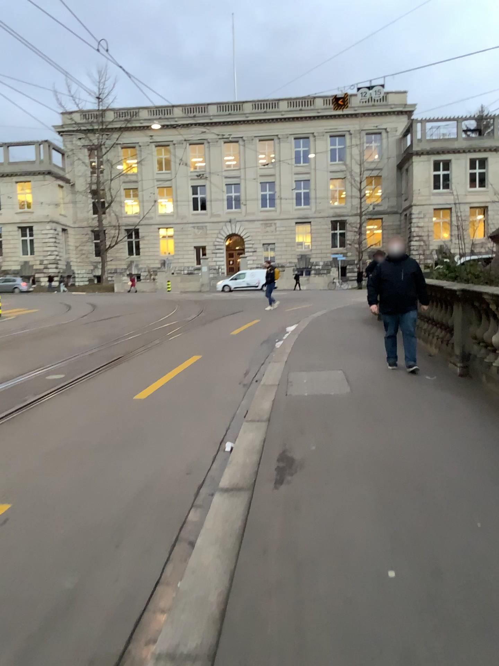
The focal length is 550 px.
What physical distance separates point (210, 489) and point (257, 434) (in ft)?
3.12

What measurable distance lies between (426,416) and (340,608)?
2.96 meters

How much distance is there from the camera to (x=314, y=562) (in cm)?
269

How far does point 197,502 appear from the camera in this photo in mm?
3754

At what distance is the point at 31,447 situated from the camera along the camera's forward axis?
4785 millimetres

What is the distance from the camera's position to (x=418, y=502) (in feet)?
10.8

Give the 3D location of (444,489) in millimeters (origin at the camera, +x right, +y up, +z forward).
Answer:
(1227, -1022, 3443)

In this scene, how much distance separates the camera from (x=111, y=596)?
2.66m

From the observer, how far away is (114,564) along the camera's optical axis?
2945 millimetres

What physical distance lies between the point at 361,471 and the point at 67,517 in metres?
1.96

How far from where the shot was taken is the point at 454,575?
2.52 metres

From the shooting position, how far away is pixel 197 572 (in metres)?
2.74

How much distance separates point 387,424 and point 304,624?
276 cm

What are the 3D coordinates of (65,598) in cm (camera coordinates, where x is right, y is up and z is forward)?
(-88, -131, 264)

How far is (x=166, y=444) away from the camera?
4.86 meters

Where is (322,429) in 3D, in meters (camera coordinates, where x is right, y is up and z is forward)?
(0.64, -0.89, 4.75)
